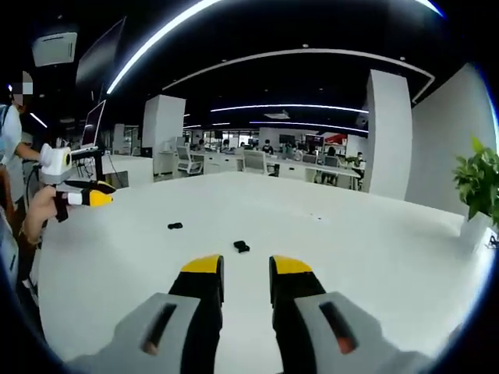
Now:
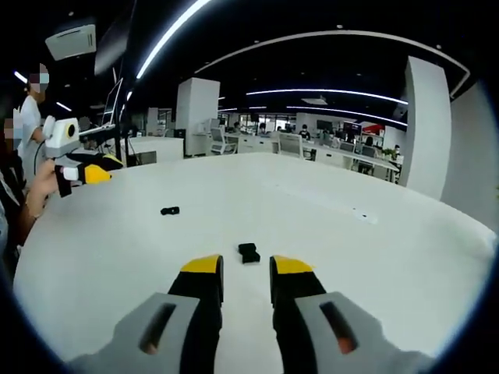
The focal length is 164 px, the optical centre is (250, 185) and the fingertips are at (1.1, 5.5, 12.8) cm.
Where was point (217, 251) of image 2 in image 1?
[217, 251]
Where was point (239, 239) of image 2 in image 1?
[233, 239]
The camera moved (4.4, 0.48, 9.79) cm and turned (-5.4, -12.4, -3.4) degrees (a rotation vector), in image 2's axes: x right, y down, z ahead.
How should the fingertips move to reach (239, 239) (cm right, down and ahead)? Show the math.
In image 1: (233, 239)
Lens distortion: small
With the camera's turn undone = (233, 239) rotated by (5.4, 12.4, 3.4) degrees = (266, 222)
Parallax in x = 266 − 239 = 27 px
Pixels from centre = 266 − 250 = 16 px
Depth = (focal length × move right − pixels from centre × move ahead) ÷ parallax = (164 × 4.4 − 16 × 9.79) ÷ 27 = (721.6 − 156.64) ÷ 27 = 564.96 ÷ 27 = 20.9 cm
Right of the camera ≈ -1.4 cm
Down from the camera ≈ 7.2 cm
From the fingertips = (right, down, depth) − fingertips = (-1.4, 7.2, 20.9) − (1.1, 5.5, 12.8) = (-2.5, 1.7, 8.1) cm
If I closed now, would that point be between the fingertips? no
